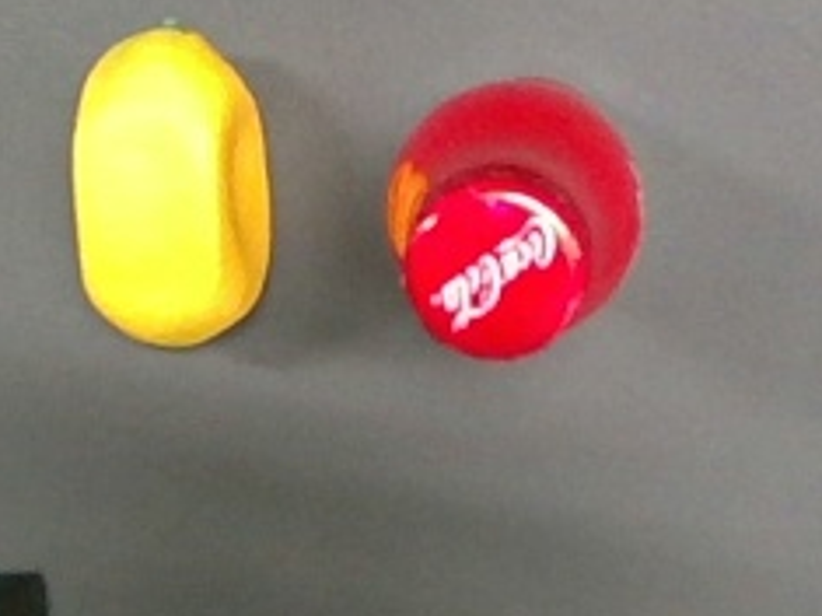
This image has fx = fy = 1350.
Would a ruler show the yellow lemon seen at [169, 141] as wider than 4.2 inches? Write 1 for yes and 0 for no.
0

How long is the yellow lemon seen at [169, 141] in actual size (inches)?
3 inches

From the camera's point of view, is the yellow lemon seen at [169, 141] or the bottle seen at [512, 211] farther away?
The yellow lemon

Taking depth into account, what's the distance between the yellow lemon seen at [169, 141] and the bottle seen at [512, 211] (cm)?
16 centimetres

